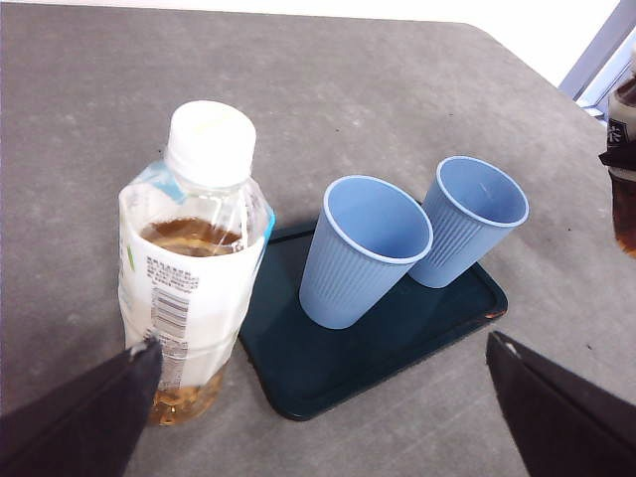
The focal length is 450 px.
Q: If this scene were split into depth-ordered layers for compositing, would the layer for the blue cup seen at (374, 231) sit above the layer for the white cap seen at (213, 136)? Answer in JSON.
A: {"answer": "no"}
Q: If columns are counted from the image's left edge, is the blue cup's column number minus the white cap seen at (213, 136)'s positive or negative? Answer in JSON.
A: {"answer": "positive"}
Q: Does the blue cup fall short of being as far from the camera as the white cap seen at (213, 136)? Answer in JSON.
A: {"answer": "no"}
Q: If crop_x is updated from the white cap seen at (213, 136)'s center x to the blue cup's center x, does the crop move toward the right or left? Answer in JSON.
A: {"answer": "right"}
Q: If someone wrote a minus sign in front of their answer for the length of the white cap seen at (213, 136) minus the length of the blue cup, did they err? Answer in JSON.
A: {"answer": "no"}
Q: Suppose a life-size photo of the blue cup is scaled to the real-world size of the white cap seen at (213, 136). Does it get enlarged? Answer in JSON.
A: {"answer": "no"}
